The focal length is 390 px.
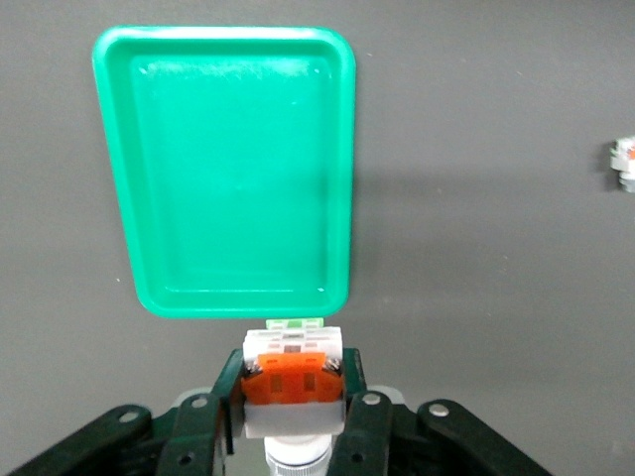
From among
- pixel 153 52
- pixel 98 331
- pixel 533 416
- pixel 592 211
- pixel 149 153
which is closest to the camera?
pixel 153 52

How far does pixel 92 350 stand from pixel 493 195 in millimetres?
581

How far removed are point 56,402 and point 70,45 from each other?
0.502m

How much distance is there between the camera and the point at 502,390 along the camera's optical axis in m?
0.583

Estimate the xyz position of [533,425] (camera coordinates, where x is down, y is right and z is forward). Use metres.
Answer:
(0.295, 0.341, 0.611)

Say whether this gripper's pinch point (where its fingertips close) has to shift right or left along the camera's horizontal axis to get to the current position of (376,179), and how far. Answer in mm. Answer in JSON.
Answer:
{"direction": "right", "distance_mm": 77}

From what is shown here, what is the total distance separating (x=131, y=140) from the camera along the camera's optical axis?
16.64 inches

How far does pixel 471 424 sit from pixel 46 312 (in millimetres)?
588

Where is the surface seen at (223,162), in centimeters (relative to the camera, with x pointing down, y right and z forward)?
(-9.3, -11.3, 44.7)

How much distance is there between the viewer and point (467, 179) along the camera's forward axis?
46.3cm

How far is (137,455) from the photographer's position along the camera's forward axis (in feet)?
0.341

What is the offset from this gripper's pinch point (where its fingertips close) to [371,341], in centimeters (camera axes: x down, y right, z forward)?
(7.9, 8.3, 38.2)

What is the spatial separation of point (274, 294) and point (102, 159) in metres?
0.262

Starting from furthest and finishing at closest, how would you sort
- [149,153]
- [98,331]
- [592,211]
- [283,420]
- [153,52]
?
[98,331]
[592,211]
[149,153]
[153,52]
[283,420]

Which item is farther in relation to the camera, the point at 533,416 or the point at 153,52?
the point at 533,416

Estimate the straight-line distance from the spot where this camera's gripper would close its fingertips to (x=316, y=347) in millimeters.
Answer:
34

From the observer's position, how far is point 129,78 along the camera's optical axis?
407 millimetres

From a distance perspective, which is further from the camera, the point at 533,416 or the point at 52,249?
the point at 533,416

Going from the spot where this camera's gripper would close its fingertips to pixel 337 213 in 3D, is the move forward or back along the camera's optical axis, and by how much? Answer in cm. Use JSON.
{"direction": "forward", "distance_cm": 28.0}

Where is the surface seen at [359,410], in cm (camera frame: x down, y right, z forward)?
(4.9, 1.2, 11.3)

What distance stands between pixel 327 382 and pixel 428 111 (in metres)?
0.376

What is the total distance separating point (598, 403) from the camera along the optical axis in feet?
1.957

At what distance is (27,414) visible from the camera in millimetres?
583

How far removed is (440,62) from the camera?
0.415 metres

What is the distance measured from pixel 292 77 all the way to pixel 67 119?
0.256 m

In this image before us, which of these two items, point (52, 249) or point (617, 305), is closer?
point (52, 249)

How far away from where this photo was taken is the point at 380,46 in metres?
0.408
